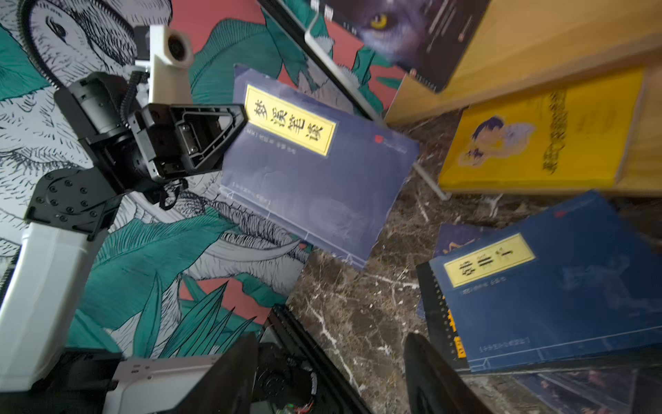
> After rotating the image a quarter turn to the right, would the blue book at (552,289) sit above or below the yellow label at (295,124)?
below
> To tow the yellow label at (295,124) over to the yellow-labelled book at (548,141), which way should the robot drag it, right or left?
right
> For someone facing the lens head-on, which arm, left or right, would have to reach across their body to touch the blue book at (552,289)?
right
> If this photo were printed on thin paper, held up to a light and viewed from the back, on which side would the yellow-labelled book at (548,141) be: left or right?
left
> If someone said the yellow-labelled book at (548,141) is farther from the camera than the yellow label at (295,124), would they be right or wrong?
right
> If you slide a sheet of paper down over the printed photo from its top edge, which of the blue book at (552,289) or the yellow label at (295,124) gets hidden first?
the yellow label
